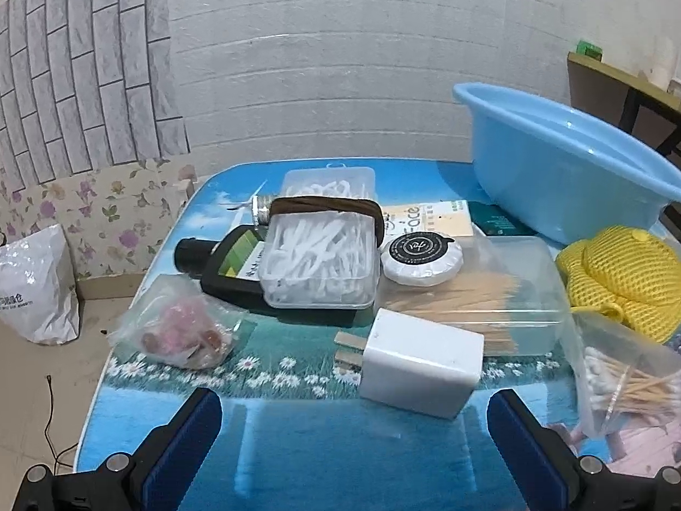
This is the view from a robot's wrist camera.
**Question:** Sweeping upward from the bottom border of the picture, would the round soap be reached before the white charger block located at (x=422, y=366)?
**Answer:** no

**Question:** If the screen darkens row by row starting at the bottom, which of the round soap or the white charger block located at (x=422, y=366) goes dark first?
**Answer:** the white charger block

